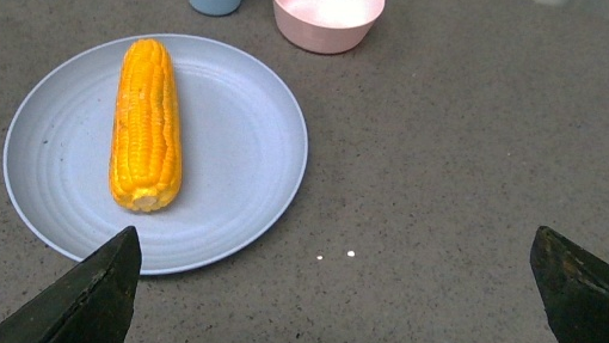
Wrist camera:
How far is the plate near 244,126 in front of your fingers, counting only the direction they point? 27.9 centimeters
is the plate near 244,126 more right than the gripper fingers nope
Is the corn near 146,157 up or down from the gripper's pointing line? down
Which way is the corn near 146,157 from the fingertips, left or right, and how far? 10.5 centimeters left
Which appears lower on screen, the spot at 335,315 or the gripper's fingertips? the spot at 335,315
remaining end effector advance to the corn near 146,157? 19.6 centimeters
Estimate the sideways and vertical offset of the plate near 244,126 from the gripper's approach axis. 4.7 centimeters left, 13.0 centimeters down
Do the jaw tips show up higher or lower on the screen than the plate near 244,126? lower
